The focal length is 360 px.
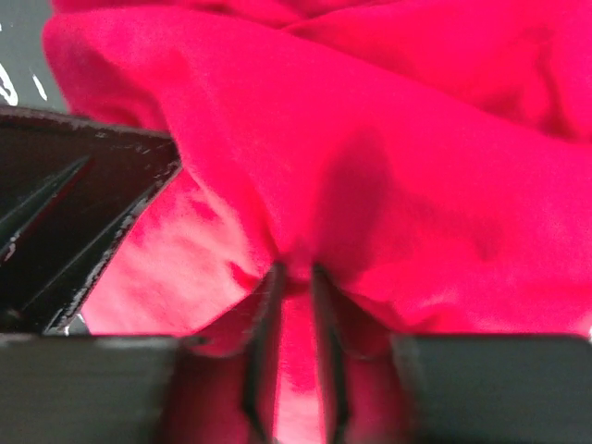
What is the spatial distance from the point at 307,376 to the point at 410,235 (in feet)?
0.231

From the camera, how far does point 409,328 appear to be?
13.4cm

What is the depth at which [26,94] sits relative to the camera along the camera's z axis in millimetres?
166

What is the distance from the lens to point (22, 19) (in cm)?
14.9

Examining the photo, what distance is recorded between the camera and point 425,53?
10.6cm

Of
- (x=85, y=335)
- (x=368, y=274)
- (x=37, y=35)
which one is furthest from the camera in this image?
(x=37, y=35)

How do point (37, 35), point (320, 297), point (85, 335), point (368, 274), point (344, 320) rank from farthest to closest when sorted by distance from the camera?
point (37, 35)
point (368, 274)
point (320, 297)
point (344, 320)
point (85, 335)

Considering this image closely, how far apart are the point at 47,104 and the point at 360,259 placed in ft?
0.516

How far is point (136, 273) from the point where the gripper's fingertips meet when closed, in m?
0.074

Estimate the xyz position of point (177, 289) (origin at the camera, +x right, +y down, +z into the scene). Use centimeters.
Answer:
(-5.4, 2.8, 15.9)

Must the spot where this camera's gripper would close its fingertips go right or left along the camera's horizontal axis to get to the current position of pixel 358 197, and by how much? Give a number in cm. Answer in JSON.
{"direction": "right", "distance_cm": 2.1}

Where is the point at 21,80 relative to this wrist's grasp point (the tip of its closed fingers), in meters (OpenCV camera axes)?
(-0.125, -0.085, 0.014)

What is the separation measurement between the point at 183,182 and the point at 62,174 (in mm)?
43

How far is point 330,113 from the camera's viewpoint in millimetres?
113

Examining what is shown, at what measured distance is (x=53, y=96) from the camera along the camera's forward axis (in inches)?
6.37

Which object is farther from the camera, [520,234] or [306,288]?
[306,288]

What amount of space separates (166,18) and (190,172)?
0.162 ft

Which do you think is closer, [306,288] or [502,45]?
[502,45]

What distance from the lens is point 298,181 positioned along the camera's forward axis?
0.402 feet

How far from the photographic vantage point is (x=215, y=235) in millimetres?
139

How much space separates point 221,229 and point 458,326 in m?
0.093

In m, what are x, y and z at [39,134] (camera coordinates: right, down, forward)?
(-0.068, -0.024, 0.093)

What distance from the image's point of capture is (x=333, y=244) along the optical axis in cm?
12.8

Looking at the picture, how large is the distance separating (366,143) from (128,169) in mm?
76

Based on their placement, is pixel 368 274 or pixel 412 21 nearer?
pixel 412 21

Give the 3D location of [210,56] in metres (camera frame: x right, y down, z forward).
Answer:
(-0.028, -0.052, 0.112)

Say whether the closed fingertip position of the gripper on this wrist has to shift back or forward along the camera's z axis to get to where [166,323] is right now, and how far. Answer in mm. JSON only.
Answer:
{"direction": "forward", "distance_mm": 19}
